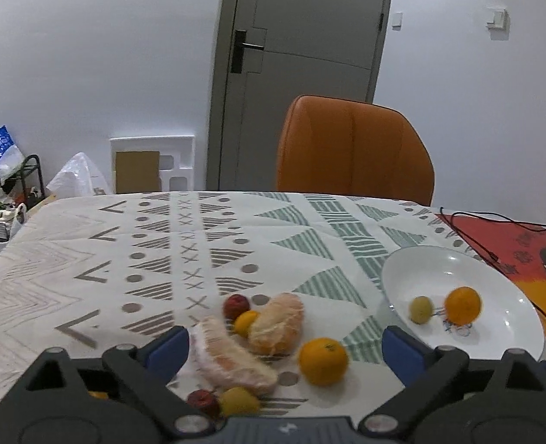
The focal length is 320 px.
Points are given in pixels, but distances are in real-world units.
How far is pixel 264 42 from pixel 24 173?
1.440 meters

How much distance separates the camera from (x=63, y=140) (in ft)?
4.791

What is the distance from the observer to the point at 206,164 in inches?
67.87

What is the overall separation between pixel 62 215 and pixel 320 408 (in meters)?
0.447

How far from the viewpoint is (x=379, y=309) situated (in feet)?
1.043

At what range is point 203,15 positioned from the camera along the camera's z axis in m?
1.348

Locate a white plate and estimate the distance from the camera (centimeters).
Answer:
(503, 280), 32.8 centimeters

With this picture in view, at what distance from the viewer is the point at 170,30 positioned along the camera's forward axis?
1352 mm

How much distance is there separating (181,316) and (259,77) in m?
1.538

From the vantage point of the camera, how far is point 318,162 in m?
0.773

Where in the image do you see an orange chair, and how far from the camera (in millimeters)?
(353, 150), 843 millimeters

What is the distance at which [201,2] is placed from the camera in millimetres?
1315

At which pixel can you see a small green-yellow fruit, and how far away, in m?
(421, 309), 0.293 m

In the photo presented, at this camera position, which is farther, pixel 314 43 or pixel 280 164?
pixel 314 43

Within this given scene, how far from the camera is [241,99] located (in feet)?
5.256

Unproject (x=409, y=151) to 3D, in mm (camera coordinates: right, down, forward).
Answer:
(381, -205, 839)

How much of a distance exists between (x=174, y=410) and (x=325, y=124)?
31.05 inches

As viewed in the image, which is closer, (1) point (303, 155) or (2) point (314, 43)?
(1) point (303, 155)

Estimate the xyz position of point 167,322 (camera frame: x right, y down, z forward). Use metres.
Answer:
(-0.095, 0.087, 0.266)
